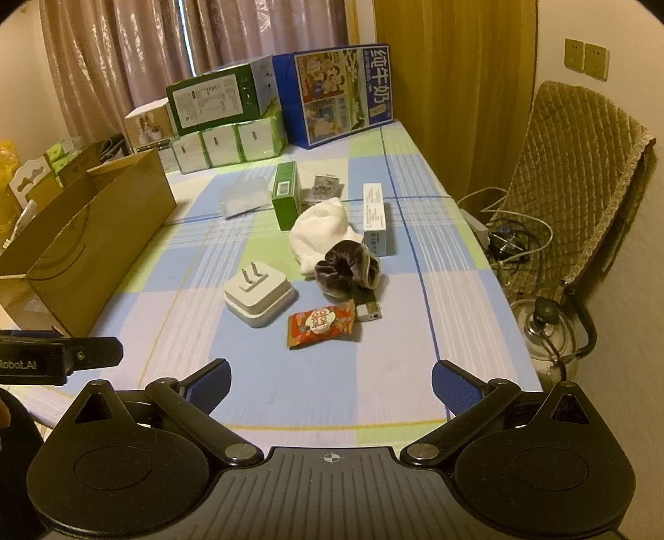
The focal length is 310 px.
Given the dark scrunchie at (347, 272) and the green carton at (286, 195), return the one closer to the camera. The dark scrunchie.
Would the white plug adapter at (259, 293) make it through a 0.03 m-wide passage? No.
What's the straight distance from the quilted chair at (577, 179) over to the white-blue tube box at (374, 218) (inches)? 23.4 in.
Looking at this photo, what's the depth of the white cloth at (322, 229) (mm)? 365 mm.
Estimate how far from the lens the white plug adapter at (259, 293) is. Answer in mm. 315 mm.
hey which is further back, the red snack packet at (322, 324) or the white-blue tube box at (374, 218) The white-blue tube box.
